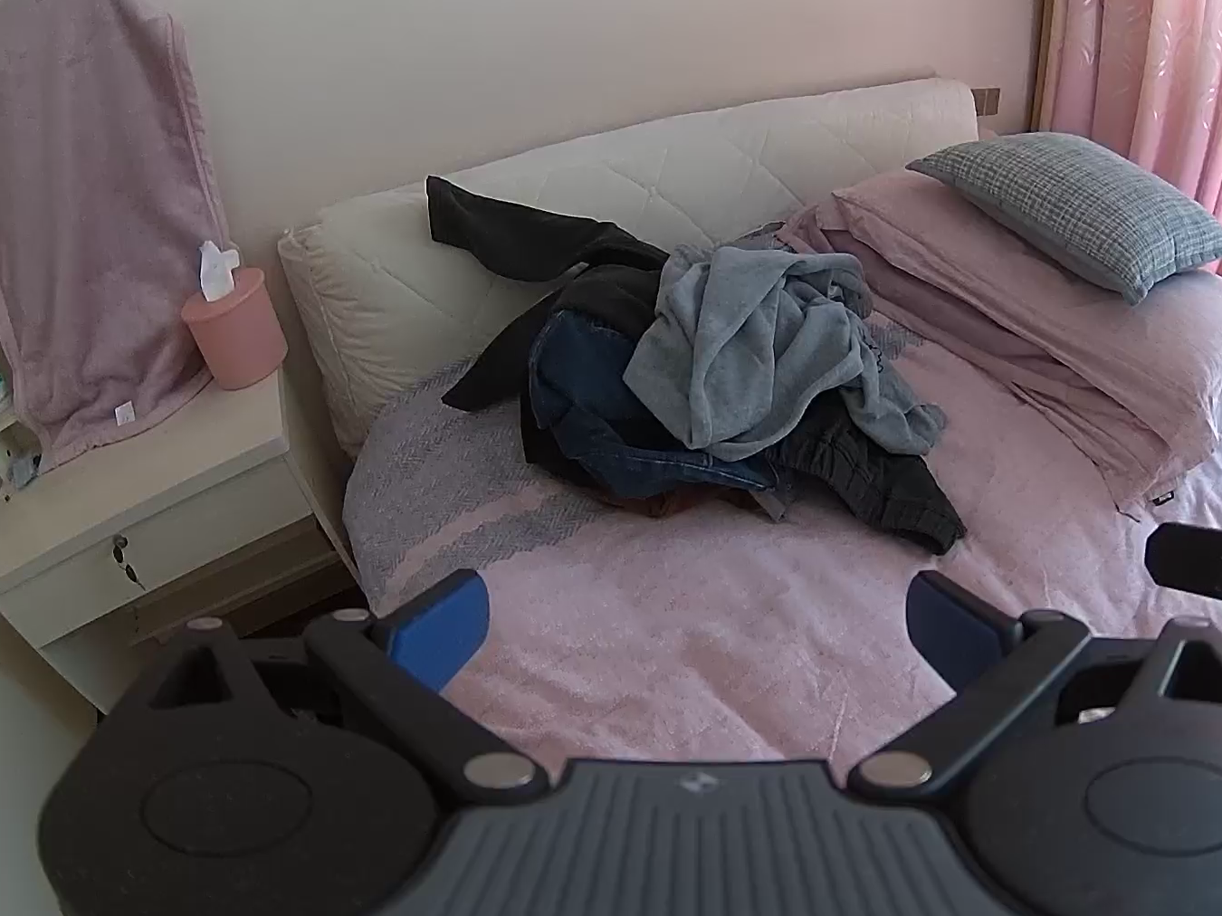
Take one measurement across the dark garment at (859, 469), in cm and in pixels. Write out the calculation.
Actual size ≈ 22.0 cm
Endpoints: (799, 422), (954, 544)
Apparent size = sqrt((954 - 799)^2 + (544 - 422)^2) = 197 px
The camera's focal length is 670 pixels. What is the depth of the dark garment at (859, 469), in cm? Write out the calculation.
Distance from the camera = focal length * actual size / apparent size = 670 * 22.0 / 197 = 74.8 cm
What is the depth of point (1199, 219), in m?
0.771
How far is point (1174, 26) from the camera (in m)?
1.278
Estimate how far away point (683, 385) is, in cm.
68.0
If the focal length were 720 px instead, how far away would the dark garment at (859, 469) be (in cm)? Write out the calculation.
Distance from the camera = focal length * actual size / apparent size = 720 * 22.0 / 197 = 80.4 cm
